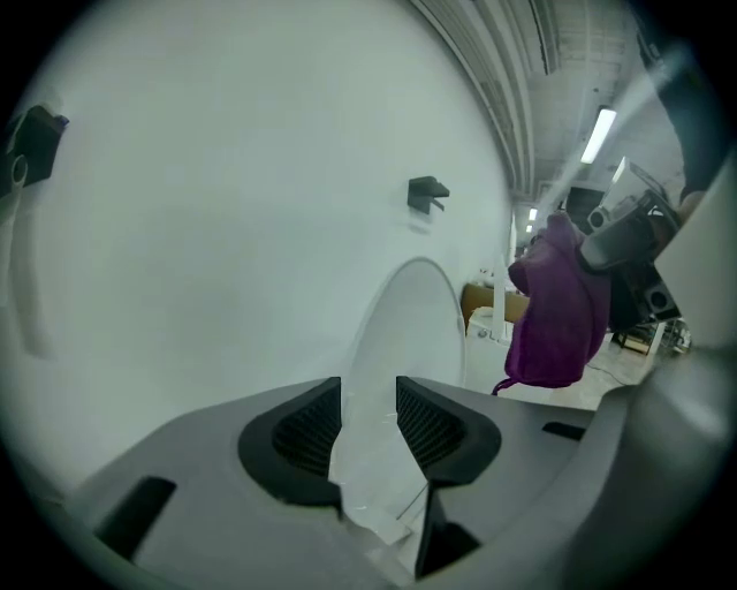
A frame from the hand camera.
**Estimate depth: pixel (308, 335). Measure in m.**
Roughly 0.426 metres from the viewpoint.

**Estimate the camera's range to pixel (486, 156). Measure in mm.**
About 1250 millimetres.

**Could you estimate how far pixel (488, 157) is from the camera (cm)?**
Roughly 131.0 centimetres.

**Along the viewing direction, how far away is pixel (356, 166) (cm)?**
41.6 centimetres or so.

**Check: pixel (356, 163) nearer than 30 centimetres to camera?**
No

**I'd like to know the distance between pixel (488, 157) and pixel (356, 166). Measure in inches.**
Just about 75.4 inches.

